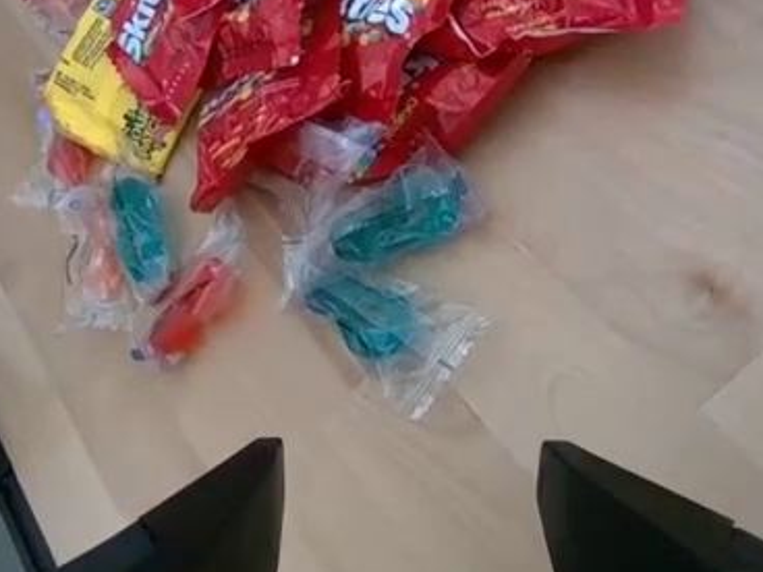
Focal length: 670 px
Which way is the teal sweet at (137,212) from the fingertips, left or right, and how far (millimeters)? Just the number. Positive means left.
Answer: 100
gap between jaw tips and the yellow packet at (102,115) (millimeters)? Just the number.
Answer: 255
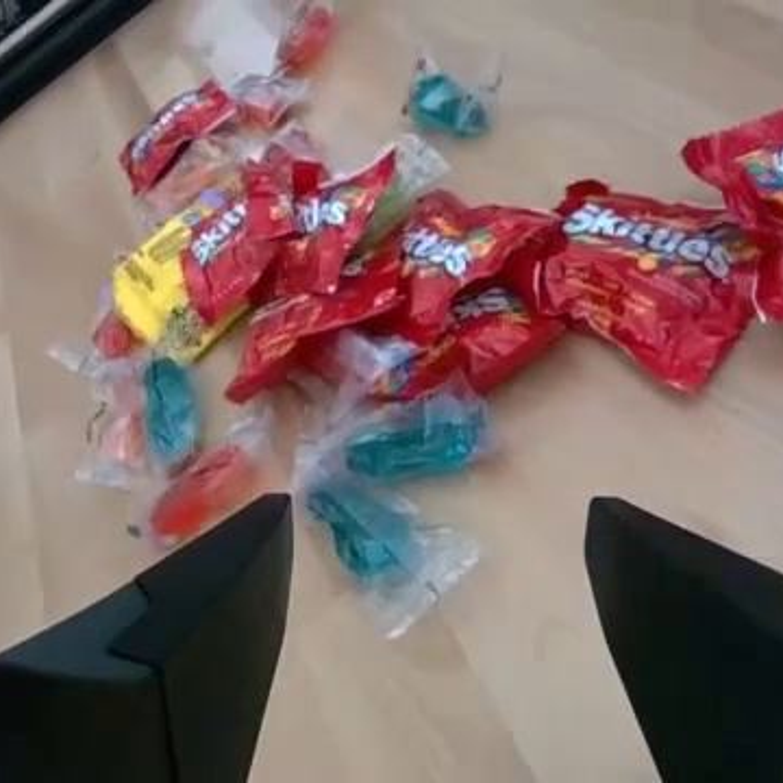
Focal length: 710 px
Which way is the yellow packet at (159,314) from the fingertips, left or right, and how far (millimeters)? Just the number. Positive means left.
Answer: 114
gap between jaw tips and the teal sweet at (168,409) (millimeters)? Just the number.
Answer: 212
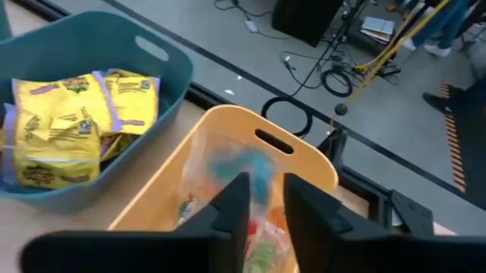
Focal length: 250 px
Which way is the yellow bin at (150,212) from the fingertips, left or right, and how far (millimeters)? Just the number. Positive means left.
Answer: 89
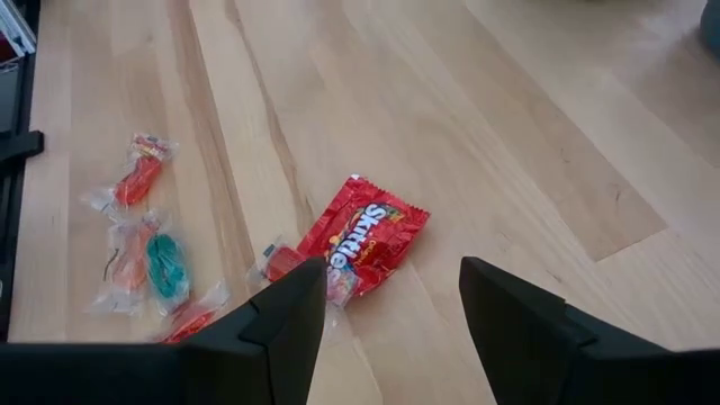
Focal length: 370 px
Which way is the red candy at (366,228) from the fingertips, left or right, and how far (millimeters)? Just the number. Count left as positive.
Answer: 9
